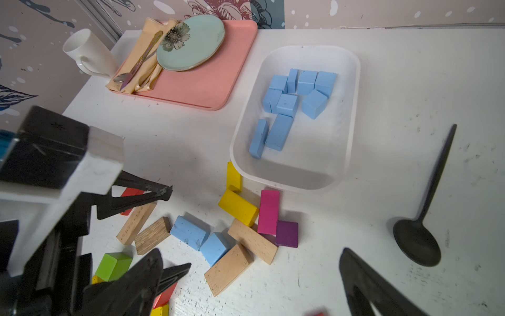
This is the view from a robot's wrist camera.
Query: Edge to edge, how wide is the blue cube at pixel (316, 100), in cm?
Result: 3.6 centimetres
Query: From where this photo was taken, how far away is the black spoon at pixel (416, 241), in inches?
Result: 8.5 inches
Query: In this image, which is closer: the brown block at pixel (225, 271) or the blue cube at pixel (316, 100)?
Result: the brown block
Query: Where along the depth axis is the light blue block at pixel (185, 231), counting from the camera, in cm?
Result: 28.6 centimetres
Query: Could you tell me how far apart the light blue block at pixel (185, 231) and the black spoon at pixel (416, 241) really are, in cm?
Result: 31.6 centimetres
